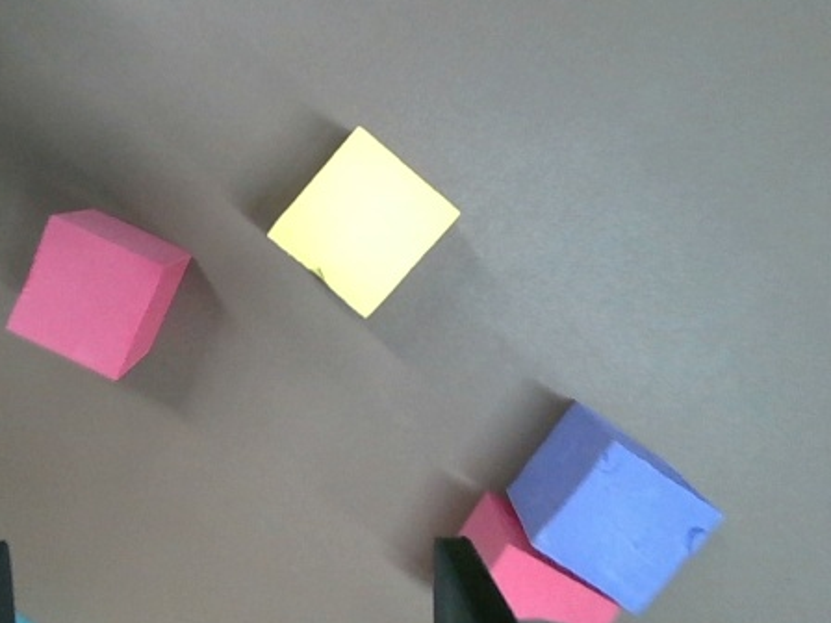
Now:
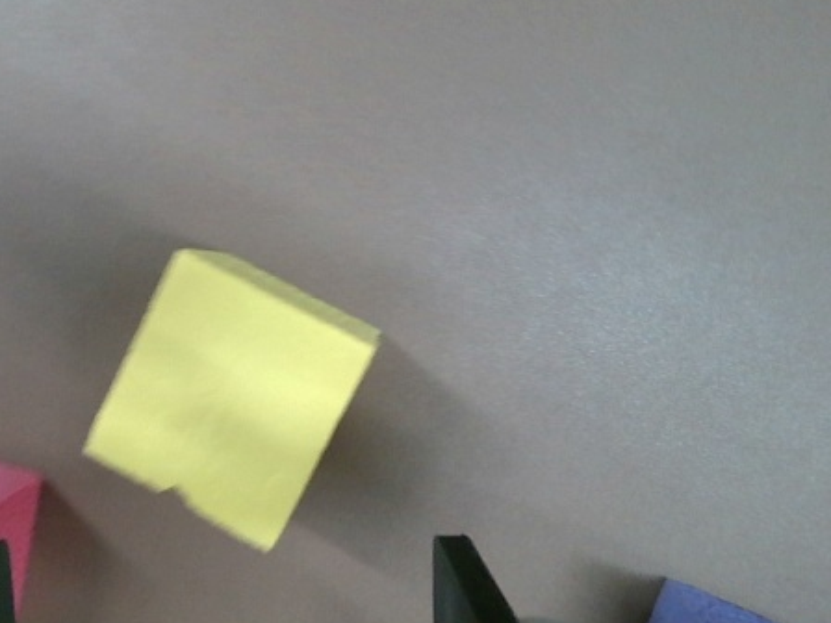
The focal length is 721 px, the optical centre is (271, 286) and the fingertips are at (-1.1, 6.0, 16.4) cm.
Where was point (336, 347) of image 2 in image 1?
[436, 207]
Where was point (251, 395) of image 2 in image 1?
[377, 225]
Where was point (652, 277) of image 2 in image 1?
[623, 216]
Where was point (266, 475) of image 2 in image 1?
[373, 275]
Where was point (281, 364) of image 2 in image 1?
[400, 210]
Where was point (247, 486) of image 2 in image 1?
[360, 279]
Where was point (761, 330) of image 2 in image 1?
[676, 265]
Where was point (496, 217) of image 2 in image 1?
[539, 154]
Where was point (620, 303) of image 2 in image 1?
[599, 228]
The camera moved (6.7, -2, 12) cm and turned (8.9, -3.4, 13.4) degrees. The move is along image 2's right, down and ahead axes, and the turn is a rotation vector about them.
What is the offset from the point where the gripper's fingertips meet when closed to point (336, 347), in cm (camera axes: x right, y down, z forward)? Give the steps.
Match in image 1: (436, 207)
Lens distortion: small
Corrected for the turn = (436, 207) rotated by (-8.9, 3.4, -13.4) degrees = (470, 277)
Disparity in x = 470 - 336 = 134 px
Pixels from centre = 470 - 271 = 199 px
Depth = (focal length * move right - pixels from centre * move ahead) / disparity = (721 * 6.7 - 199 * 12) / 134 = (4830.7 - 2388) / 134 = 2442.7 / 134 = 18.2 cm
Right of the camera = (x - centre x) * depth / focal length = (336 - 271) * 18.2 / 721 = 1.6 cm
Down from the camera = (y - centre y) * depth / focal length = (347 - 286) * 18.2 / 721 = 1.5 cm
From the fingertips = (right, down, depth) - fingertips = (1.6, 1.5, 18.2) - (-1.1, 6.0, 16.4) = (2.7, -4.5, 1.8) cm
Between the fingers? no
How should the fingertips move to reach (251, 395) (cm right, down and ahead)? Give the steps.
Match in image 1: (377, 225)
Lens distortion: small
Corrected for the turn = (377, 225) rotated by (-8.9, 3.4, -13.4) degrees = (416, 308)
Disparity in x = 416 - 251 = 165 px
Pixels from centre = 416 - 271 = 145 px
Depth = (focal length * move right - pixels from centre * move ahead) / disparity = (721 * 6.7 - 145 * 12) / 165 = (4830.7 - 1740) / 165 = 3090.7 / 165 = 18.7 cm
Right of the camera = (x - centre x) * depth / focal length = (251 - 271) * 18.7 / 721 = -0.5 cm
Down from the camera = (y - centre y) * depth / focal length = (395 - 286) * 18.7 / 721 = 2.8 cm
From the fingertips = (right, down, depth) - fingertips = (-0.5, 2.8, 18.7) - (-1.1, 6.0, 16.4) = (0.6, -3.2, 2.3) cm
Between the fingers? no
